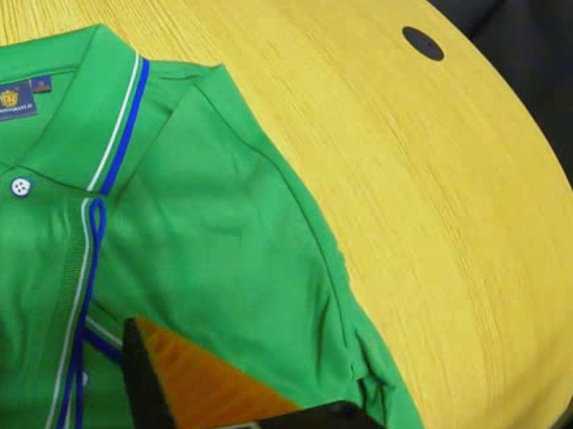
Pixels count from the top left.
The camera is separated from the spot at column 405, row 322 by 23.6 cm.
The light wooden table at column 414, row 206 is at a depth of 27.4 cm.
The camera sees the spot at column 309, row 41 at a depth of 31.8 cm.
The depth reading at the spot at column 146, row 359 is 12.0 cm.
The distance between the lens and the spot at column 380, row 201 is 26.3 cm.
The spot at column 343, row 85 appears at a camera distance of 30.4 cm.
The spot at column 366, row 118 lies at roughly 29.3 cm from the camera.
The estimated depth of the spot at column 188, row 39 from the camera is 27.4 cm.
